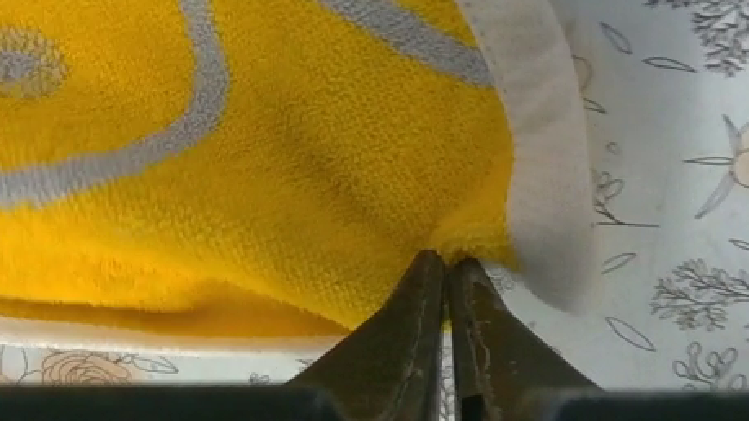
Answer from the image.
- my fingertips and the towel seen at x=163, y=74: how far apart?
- 7.3 cm
